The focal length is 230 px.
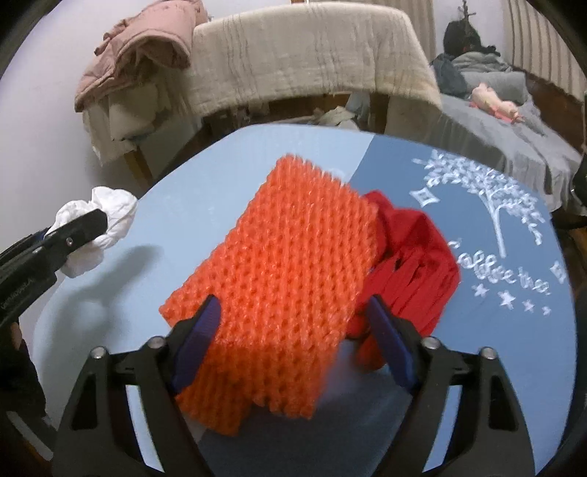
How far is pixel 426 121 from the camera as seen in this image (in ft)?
1.50

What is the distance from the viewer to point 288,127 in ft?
1.21

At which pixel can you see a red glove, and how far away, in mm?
[415,257], 133 mm

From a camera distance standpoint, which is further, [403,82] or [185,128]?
[185,128]

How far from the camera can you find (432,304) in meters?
0.11

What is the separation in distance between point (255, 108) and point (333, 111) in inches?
34.31

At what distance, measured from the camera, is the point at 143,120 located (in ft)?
1.44

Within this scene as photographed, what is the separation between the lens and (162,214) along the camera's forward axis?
23.7 centimetres

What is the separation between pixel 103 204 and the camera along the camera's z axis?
0.12 m

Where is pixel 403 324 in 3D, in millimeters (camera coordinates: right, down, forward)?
(44, 34, 79)

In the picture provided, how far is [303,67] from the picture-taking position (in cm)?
43.2

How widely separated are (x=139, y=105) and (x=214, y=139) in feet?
5.09

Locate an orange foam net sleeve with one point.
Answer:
(283,264)

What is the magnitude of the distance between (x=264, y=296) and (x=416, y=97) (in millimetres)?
570

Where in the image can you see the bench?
[206, 176]

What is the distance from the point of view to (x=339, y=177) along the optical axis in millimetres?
237

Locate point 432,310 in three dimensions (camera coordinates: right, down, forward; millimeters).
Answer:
(83, 42, 112)

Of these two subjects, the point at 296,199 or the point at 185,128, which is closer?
the point at 296,199

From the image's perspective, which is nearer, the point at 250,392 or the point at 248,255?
the point at 250,392

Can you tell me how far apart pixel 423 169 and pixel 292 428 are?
0.29 metres
